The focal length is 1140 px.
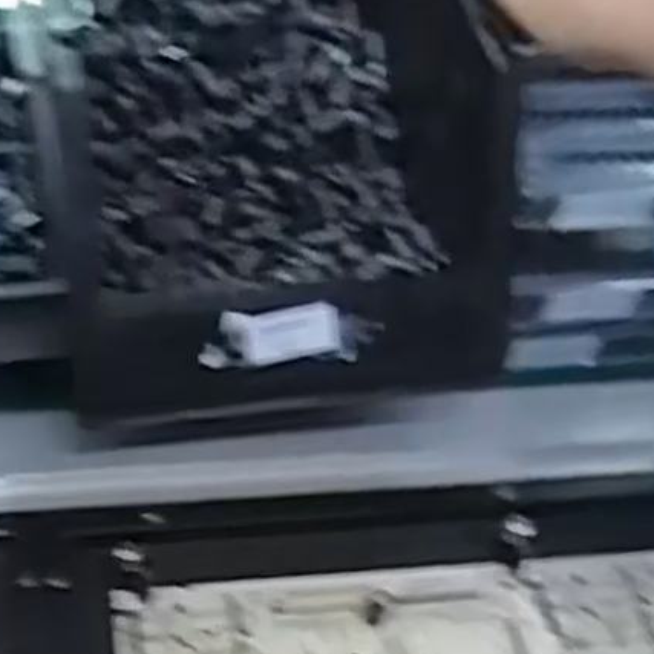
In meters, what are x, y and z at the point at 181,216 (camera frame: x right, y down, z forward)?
(-0.057, -0.043, 0.452)

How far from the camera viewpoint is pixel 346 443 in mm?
440

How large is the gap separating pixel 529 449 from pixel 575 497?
0.081ft

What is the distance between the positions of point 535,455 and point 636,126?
0.128 meters

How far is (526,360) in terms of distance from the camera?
0.489 metres

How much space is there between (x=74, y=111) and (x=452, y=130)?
0.142 m

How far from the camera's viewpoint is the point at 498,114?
0.409 metres

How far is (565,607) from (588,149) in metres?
0.178

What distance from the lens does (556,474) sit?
0.440m

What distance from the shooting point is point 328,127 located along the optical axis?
0.472 metres

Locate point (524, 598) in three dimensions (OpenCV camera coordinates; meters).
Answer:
(0.070, 0.096, 0.407)

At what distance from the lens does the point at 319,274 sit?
0.436 m

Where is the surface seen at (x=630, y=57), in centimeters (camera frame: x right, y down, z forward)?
(9.0, -8.0, 37.8)

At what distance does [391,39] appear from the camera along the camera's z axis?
481mm

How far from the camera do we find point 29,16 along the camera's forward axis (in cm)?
37.8

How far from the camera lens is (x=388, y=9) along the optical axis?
1.598ft
